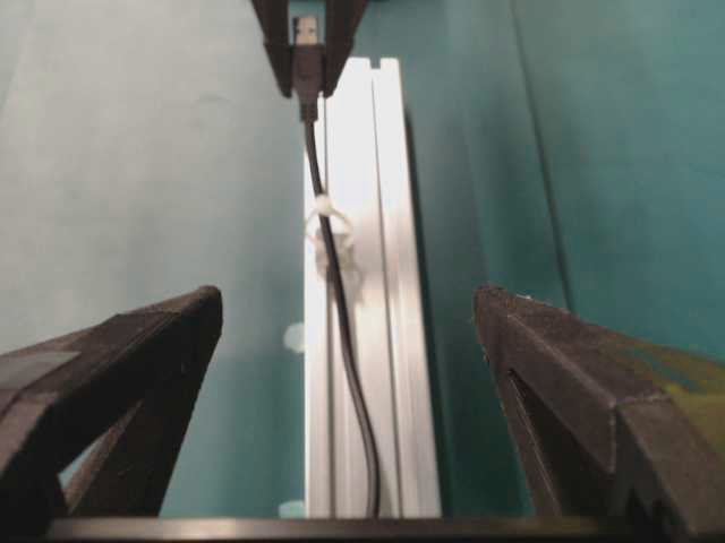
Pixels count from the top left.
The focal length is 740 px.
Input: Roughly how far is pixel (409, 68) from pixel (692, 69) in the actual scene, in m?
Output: 0.201m or so.
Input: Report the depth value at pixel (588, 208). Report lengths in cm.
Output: I'd say 44.8cm.
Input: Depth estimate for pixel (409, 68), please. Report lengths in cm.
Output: 50.3cm, roughly.
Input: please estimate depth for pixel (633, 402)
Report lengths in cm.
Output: 8.4cm from the camera.
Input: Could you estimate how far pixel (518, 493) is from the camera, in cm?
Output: Approximately 35.5cm.
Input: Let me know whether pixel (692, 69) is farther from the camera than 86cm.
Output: No.
